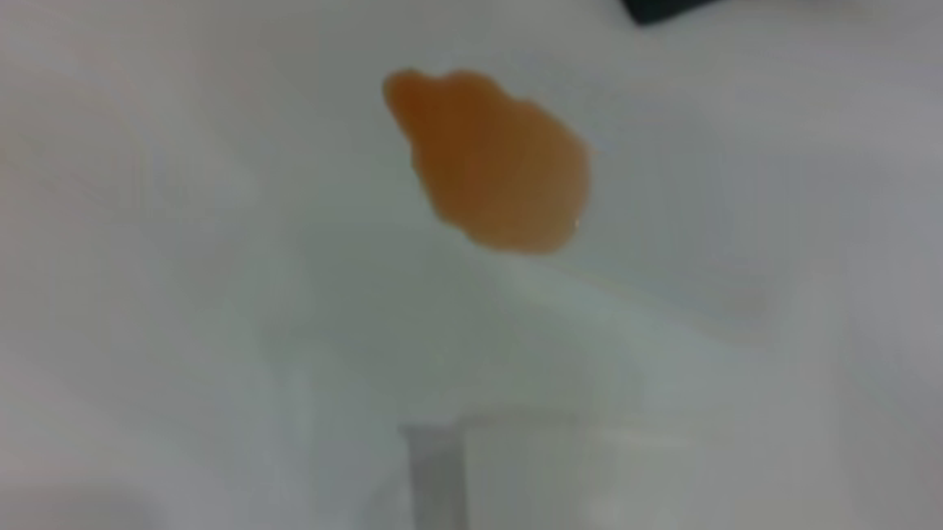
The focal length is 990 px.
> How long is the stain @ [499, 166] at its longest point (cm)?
Roughly 8.4cm
